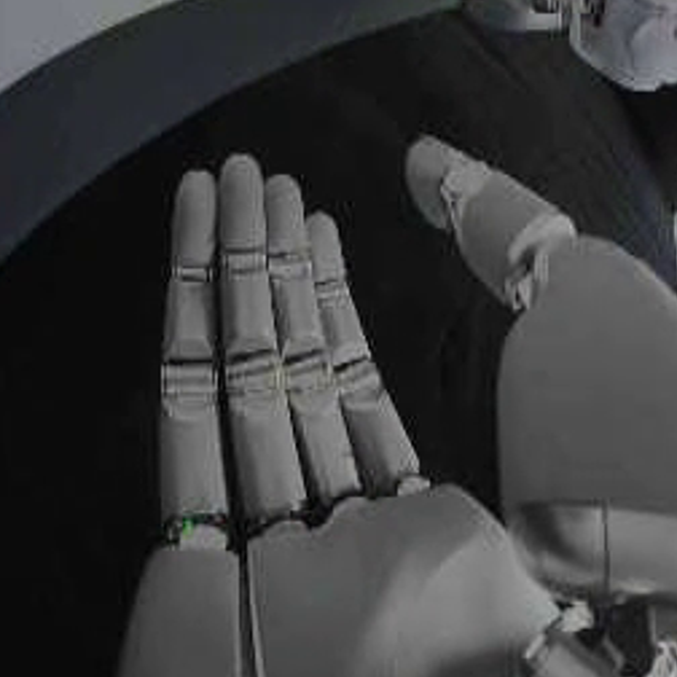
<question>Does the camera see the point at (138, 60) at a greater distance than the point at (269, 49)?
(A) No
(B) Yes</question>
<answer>A</answer>
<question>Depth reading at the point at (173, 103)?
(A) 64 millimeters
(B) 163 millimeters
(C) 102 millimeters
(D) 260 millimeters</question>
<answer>D</answer>
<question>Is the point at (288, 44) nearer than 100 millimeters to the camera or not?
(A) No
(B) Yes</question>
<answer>A</answer>
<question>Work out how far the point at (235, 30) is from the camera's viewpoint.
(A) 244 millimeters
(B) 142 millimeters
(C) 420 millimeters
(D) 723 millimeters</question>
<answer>A</answer>
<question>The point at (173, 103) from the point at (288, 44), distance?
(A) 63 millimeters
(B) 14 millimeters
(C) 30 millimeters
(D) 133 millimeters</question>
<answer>D</answer>
